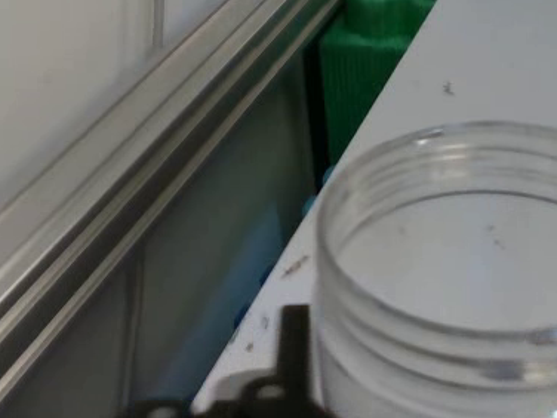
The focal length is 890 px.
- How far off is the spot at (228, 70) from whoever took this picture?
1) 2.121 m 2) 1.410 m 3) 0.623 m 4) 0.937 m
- 3)
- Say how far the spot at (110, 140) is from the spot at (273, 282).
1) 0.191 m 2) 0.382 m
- 1)
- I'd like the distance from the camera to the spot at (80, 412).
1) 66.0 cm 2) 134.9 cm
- 1)
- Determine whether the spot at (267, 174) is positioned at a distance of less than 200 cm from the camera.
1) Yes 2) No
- 1)
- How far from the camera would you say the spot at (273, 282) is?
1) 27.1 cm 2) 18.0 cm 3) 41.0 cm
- 3)
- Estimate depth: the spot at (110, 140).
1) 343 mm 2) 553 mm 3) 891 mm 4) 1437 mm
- 2)
